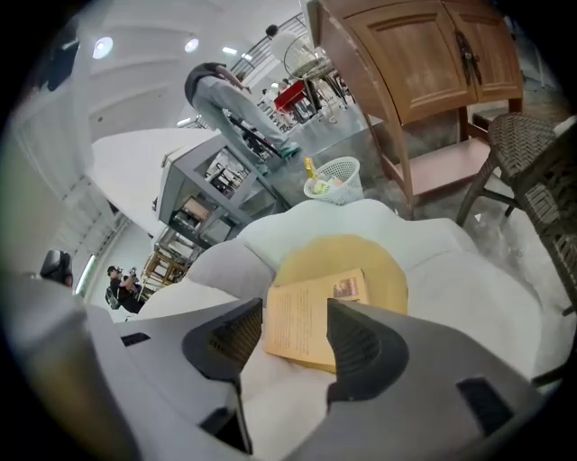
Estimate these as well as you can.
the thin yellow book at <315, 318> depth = 23.8cm
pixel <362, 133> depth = 57.3cm
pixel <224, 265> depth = 45.4cm
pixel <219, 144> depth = 64.0cm
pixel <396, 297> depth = 20.4cm
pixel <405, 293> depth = 19.8cm
